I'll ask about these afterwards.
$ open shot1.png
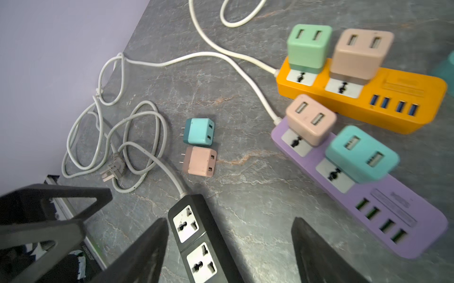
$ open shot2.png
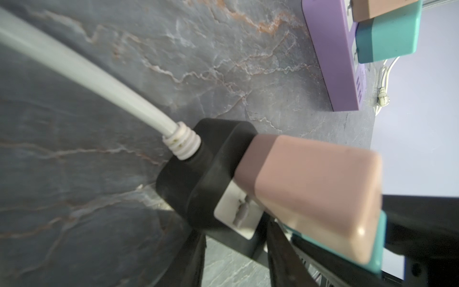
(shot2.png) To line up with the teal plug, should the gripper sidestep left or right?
right
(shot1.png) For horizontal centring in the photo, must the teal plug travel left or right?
left
